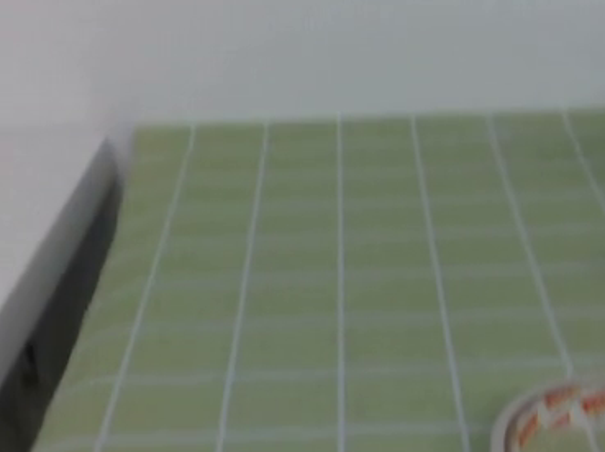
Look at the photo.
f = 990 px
Need depth of pixel (443, 297) from the camera. (Unit: millimeters) Tell me briefly.
The camera is separated from pixel (443, 297) by 500 mm.
Looking at this photo, what's the depth of pixel (151, 151)? (Unit: millimeters) Tell me briefly.
Pixel (151, 151) sits 696 mm from the camera.
Pixel (525, 40) is how far from the camera? (Unit: millimeters) Tell me briefly.
The photo places pixel (525, 40) at a depth of 688 mm.
